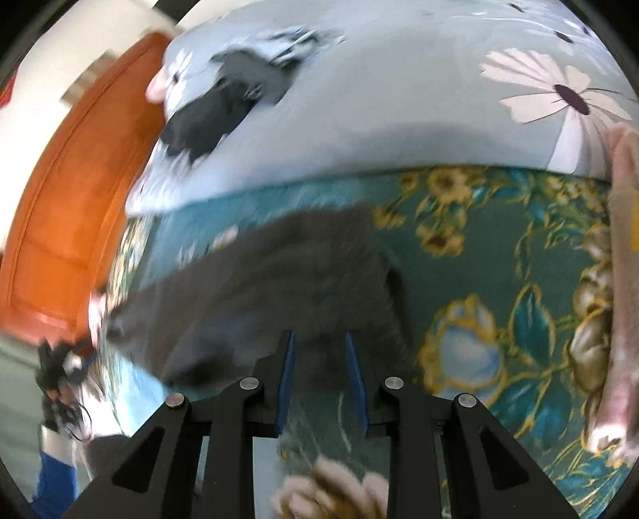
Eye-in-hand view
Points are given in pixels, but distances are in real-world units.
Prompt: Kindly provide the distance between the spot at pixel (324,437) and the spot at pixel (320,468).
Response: Around 33 mm.

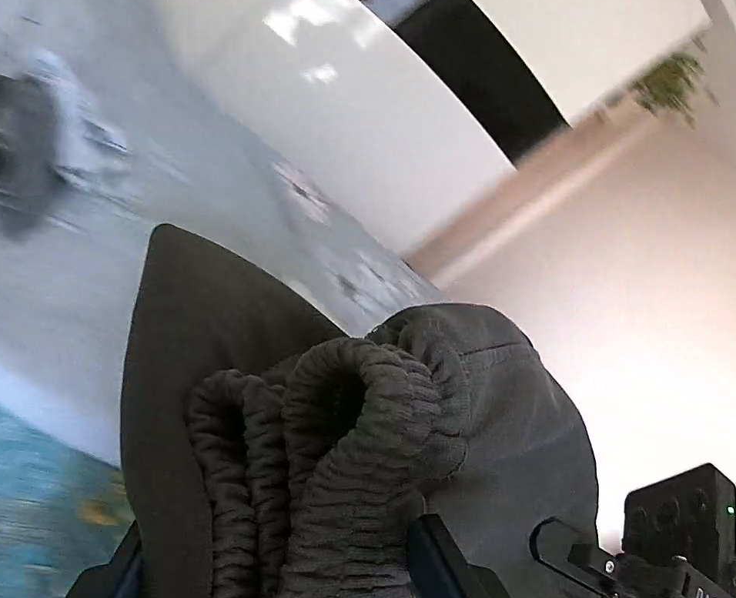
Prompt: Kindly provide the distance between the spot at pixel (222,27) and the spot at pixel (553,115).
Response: Around 1223 mm.

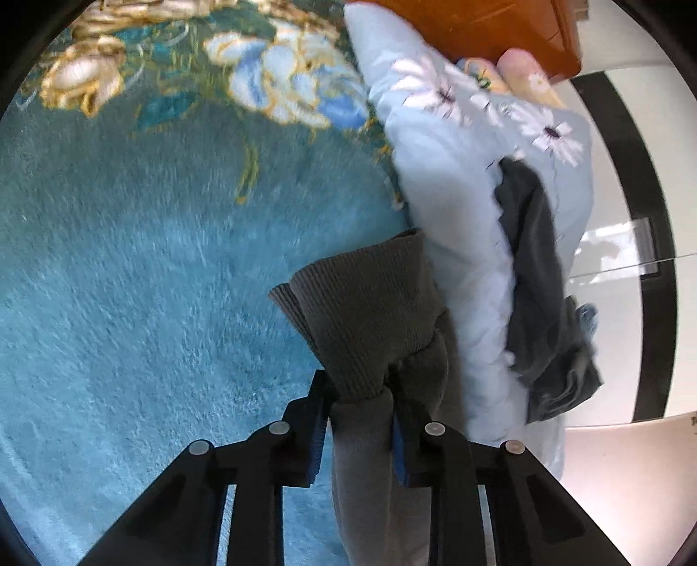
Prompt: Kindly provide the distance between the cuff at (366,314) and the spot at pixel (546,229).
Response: Around 354 mm.

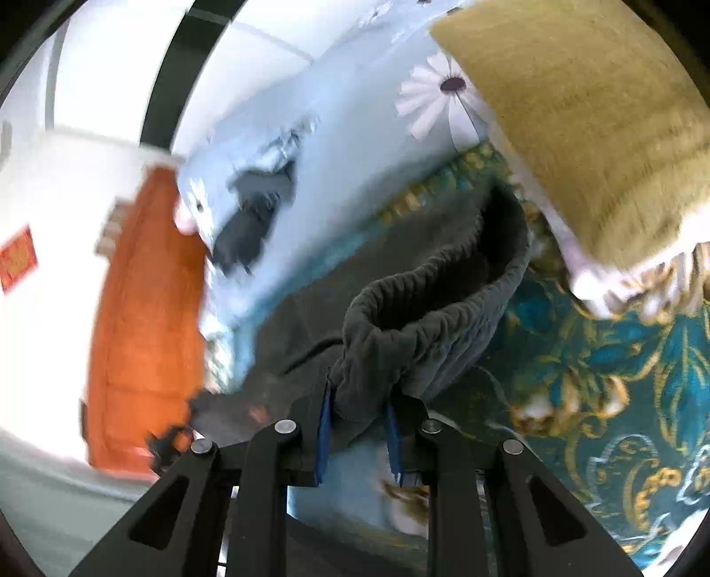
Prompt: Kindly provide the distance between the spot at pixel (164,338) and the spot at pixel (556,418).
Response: Around 1332 mm.

